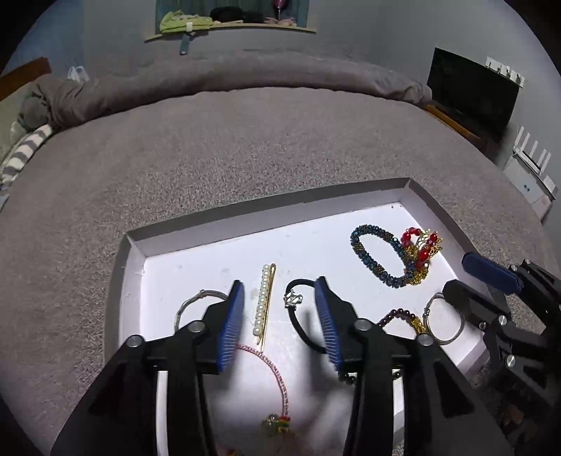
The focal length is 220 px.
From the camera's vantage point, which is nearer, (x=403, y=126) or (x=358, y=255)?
(x=358, y=255)

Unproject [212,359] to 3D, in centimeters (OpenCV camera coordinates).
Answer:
(-2.4, 4.4, 6.2)

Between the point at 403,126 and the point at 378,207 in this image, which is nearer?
the point at 378,207

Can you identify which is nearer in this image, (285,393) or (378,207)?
(285,393)

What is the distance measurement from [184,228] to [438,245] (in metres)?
0.224

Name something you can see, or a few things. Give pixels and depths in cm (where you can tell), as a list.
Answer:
- white tray (217, 242): 18.4 cm
- black hair tie (301, 326)
- blue bead bracelet (375, 256)
- pink cord bracelet (275, 371)
- grey bedspread (245, 140): 31.5 cm
- dark red bead bracelet (396, 316)

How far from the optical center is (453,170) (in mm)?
320

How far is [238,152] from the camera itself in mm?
291

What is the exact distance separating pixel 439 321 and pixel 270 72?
0.715 metres

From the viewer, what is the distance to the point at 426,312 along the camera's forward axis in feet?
0.459

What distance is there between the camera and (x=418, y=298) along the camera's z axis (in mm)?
151

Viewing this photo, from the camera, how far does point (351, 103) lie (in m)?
0.510

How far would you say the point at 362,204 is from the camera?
0.212 metres

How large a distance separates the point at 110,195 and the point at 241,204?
0.670ft

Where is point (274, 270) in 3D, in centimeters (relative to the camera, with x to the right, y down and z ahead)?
(-0.5, 3.0, 16.7)

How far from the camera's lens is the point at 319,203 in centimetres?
19.4

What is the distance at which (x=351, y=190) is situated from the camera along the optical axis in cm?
19.6

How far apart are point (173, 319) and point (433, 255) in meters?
0.242
